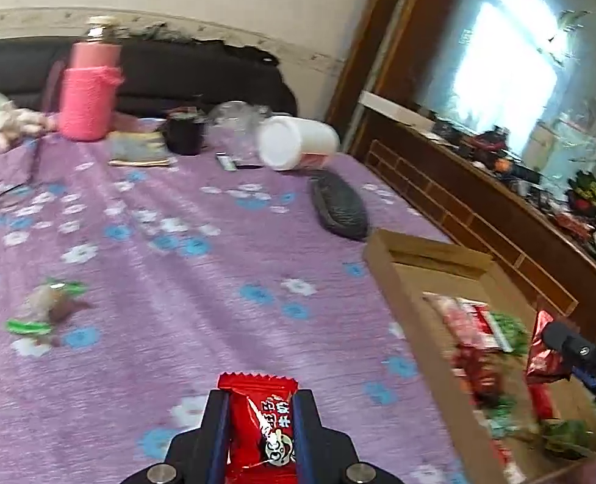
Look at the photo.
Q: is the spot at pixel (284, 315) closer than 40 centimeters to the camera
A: yes
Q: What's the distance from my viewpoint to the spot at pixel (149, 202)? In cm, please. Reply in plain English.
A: The spot at pixel (149, 202) sits 36.4 centimeters from the camera.
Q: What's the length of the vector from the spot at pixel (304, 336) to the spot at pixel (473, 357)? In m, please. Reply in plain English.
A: The distance separating the spot at pixel (304, 336) and the spot at pixel (473, 357) is roughly 0.152 meters.
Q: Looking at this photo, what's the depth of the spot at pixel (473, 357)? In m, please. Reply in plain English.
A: Looking through the camera, the spot at pixel (473, 357) is about 0.290 meters away.
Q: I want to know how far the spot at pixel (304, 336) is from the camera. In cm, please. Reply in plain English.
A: The spot at pixel (304, 336) sits 28.0 centimeters from the camera.
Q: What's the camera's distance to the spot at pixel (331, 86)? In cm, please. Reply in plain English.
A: In camera coordinates, the spot at pixel (331, 86) has a depth of 190.9 centimeters.
